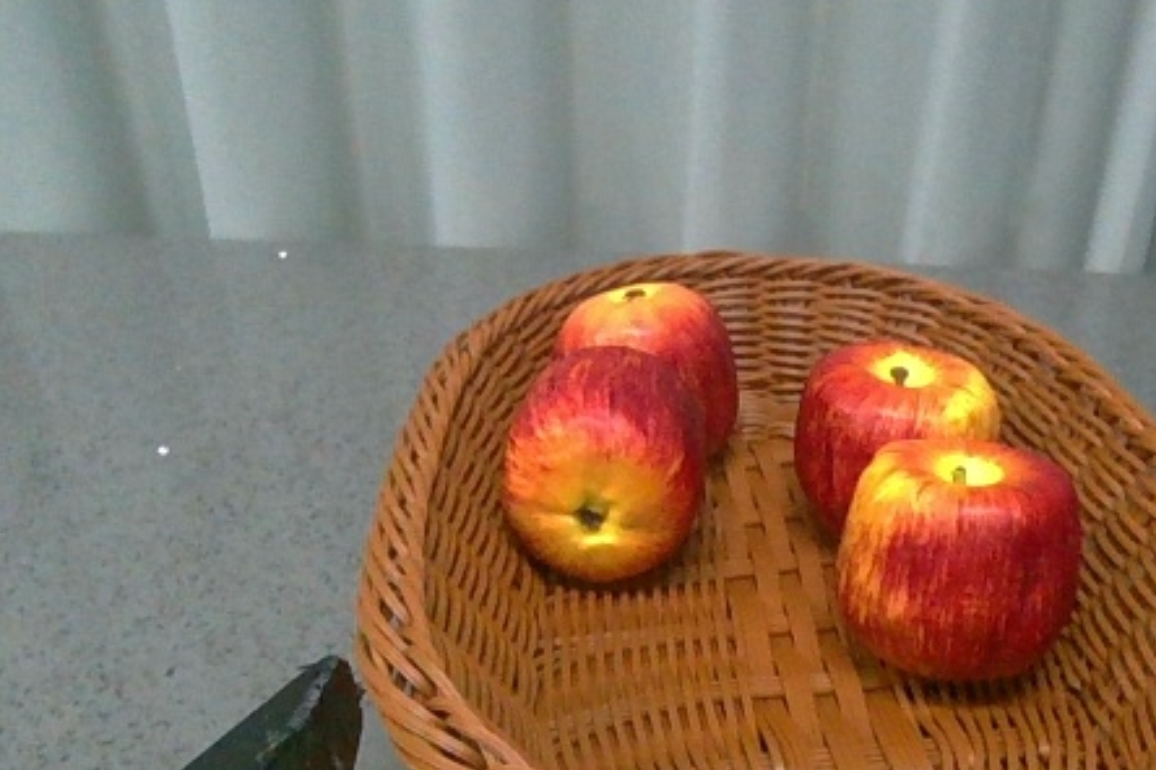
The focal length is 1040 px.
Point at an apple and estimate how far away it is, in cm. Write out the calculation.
Pixel: (959, 555)
Opposite edges: (839, 560), (1079, 560)
Size in pixels = 1079 - 839 = 240 px
True size ~ 6.4 cm
Depth = focal length * true size / size in pixels = 1040 * 6.4 / 240 = 27.7 cm
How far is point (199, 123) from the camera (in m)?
0.63
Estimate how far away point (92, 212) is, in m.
0.68
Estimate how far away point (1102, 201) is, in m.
0.66
